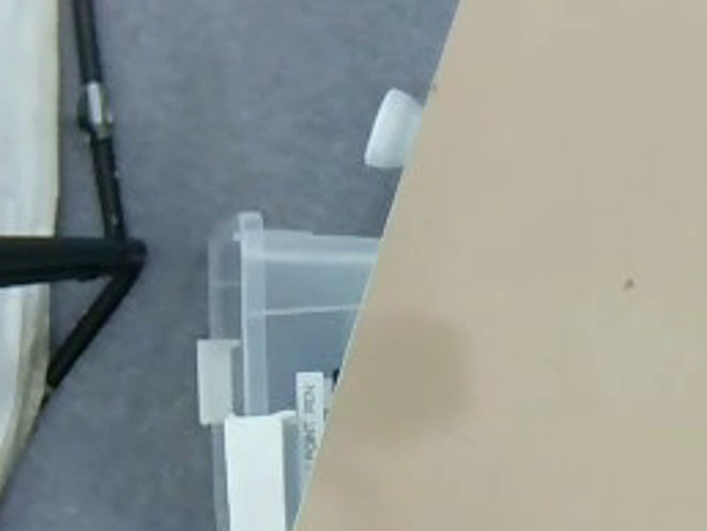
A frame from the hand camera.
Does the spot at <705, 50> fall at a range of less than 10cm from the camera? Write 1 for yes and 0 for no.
0
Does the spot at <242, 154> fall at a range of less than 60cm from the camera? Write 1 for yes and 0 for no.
0
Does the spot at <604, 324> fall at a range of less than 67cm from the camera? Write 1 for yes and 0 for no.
1
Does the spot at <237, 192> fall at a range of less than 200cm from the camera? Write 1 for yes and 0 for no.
1
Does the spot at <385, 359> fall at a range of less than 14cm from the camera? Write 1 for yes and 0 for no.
0
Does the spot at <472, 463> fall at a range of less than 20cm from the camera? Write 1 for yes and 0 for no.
0
